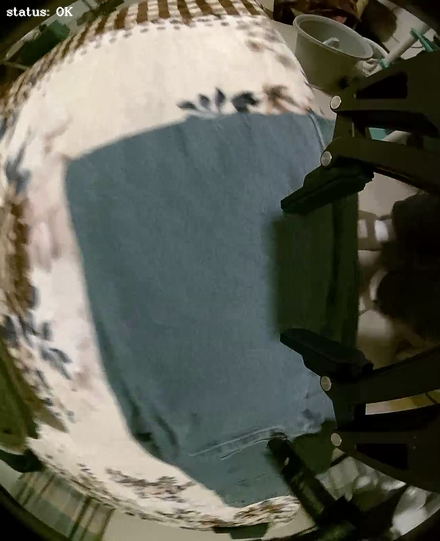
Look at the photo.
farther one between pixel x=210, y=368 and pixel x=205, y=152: pixel x=210, y=368
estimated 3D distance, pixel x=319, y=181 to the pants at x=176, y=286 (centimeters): 11.4
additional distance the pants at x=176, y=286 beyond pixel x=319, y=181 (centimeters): 6.8
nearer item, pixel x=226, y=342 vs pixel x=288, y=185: pixel x=288, y=185
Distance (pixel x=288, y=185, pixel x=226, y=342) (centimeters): 12.5
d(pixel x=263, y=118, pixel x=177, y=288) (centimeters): 14.3
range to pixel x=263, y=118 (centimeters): 12.3
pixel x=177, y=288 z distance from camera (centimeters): 14.6
